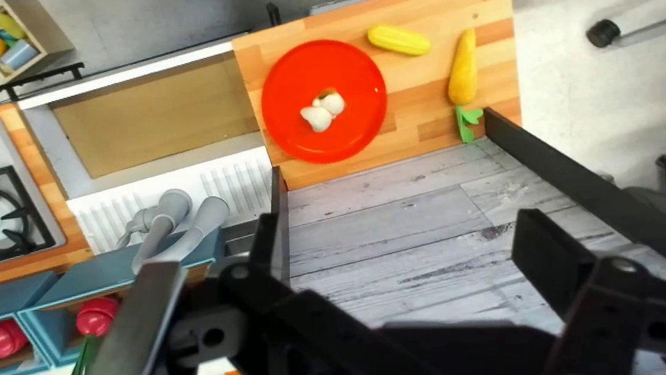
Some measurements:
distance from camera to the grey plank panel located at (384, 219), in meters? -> 0.532 m
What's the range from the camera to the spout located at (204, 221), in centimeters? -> 50.8 cm
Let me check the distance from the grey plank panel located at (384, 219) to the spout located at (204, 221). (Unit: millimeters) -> 216 mm
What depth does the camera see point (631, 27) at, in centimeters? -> 121.1 cm
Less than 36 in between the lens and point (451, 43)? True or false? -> true
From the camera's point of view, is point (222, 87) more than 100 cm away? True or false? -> false
